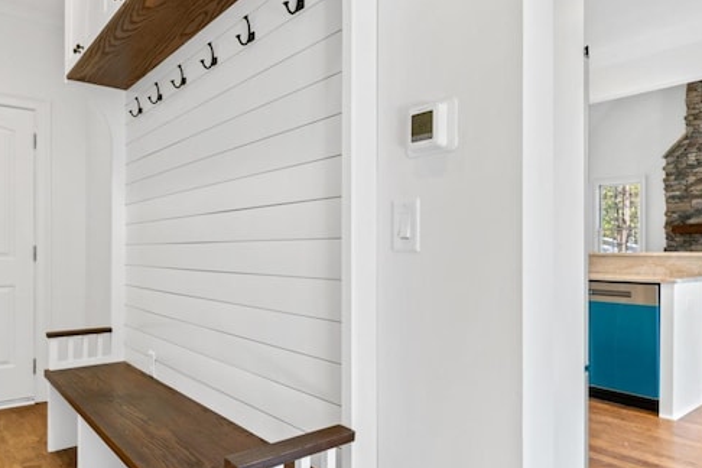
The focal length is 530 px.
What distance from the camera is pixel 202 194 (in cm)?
212

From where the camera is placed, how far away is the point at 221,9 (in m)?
1.94

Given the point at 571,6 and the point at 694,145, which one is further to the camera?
the point at 694,145

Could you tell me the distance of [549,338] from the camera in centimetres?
106

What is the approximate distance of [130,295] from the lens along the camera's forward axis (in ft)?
9.37

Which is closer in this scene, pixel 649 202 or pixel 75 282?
pixel 75 282

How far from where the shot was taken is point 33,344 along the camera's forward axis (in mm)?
3581

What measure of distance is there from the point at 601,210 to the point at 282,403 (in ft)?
29.7

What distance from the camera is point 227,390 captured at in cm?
193

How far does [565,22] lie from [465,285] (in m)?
0.77

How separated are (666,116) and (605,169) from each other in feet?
3.89

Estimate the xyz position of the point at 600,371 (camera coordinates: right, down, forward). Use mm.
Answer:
(1770, 984, 3832)

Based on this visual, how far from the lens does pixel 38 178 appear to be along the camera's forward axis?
3.62 metres

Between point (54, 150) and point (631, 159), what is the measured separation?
28.2 feet

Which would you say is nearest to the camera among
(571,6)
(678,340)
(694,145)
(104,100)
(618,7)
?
(571,6)

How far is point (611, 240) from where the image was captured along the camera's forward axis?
30.7 ft

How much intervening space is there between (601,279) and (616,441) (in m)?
1.17

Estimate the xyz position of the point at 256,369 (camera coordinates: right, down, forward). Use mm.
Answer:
(-322, 458, 1771)

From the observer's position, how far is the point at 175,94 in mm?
2401

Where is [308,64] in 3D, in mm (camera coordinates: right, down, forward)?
(-125, -495, 1538)

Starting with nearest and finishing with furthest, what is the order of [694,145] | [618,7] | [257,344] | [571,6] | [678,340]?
[571,6] < [257,344] < [678,340] < [618,7] < [694,145]

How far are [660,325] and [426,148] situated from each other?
3.09 m

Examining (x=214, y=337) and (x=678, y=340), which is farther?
(x=678, y=340)
